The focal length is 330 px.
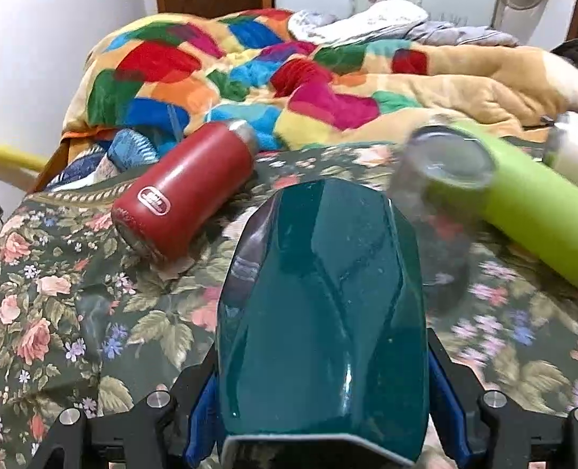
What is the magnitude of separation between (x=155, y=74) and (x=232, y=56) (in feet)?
0.893

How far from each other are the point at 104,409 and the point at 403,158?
9.41 inches

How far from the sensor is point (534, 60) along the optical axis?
1.556 feet

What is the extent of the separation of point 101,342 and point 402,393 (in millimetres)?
247

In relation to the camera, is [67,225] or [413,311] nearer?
[413,311]

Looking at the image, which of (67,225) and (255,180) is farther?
(67,225)

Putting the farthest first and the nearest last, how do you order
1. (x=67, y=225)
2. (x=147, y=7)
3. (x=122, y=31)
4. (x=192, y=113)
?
(x=147, y=7), (x=122, y=31), (x=192, y=113), (x=67, y=225)

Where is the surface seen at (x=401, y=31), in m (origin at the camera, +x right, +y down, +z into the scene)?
(0.259, -0.508, 0.661)

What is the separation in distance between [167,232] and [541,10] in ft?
7.268

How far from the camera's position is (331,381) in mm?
61

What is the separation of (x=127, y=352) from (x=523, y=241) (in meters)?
0.290

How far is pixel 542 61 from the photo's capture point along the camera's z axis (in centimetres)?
46.8

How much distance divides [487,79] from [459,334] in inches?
23.24

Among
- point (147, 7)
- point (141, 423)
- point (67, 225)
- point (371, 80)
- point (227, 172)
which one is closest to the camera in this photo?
point (141, 423)

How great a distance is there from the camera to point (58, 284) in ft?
0.925

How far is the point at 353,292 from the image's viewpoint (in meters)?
0.076

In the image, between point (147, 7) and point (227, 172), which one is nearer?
point (227, 172)

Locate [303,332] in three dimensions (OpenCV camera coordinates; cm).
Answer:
(0.3, 2.1, 6.8)

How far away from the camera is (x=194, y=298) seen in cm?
21.4

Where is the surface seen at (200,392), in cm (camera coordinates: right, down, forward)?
(-2.5, 4.2, 7.9)

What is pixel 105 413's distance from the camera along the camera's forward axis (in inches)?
6.37

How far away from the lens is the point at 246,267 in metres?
0.089

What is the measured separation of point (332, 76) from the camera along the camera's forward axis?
604 mm
